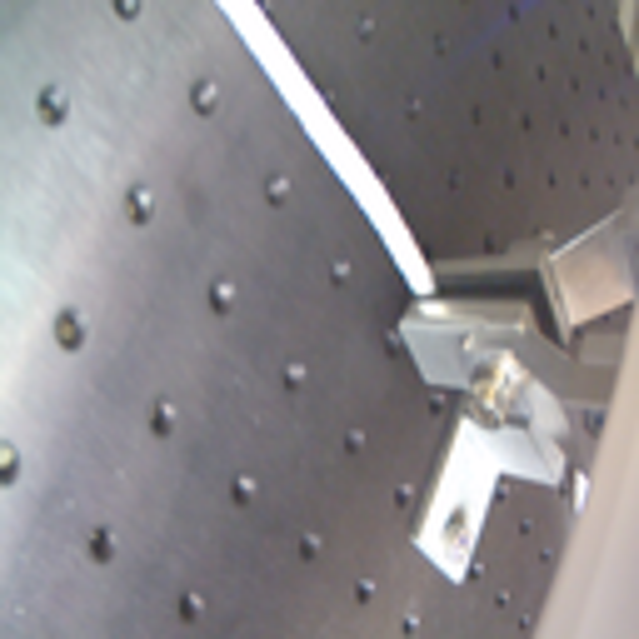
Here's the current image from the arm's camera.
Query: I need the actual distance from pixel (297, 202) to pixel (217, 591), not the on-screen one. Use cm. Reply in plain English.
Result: The Euclidean distance from pixel (297, 202) to pixel (217, 591) measures 7.4 centimeters.
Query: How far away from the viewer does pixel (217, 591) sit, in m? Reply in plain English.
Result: Pixel (217, 591) has a depth from the camera of 0.117 meters.
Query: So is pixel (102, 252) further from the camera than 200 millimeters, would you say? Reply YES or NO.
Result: NO.
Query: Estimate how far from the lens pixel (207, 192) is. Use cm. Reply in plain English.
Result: Along the camera's viewing axis, pixel (207, 192) is 11.6 centimeters out.
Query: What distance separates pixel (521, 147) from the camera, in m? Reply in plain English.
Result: Pixel (521, 147) is at a depth of 0.193 meters.
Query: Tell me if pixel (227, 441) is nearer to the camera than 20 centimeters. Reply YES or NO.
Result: YES.
